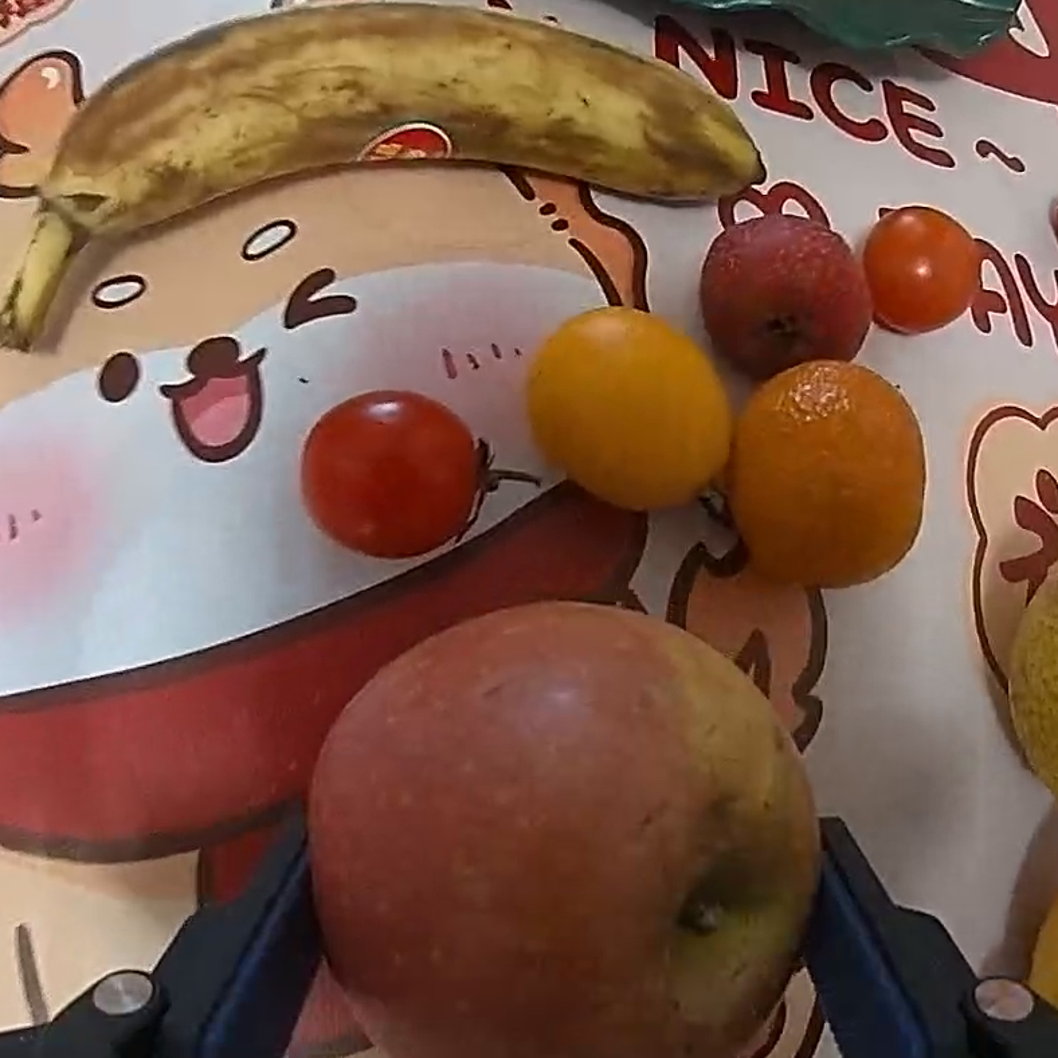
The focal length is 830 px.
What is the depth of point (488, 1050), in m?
0.080
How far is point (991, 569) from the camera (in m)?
0.168
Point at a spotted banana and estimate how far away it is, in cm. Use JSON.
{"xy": [396, 104], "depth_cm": 12.8}
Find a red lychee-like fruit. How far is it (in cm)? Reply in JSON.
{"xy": [782, 285], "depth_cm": 13.7}
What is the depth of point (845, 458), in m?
0.126
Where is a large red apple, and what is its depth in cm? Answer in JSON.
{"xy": [557, 859], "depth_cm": 7.7}
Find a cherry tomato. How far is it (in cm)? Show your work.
Pixel: (390, 470)
Opposite edges: (300, 474), (479, 474)
Size in pixels = 479 - 300 = 179 px
True size ~ 2.8 cm
Distance from the camera = focal length * true size / size in pixels = 830 * 2.8 / 179 = 13.0 cm
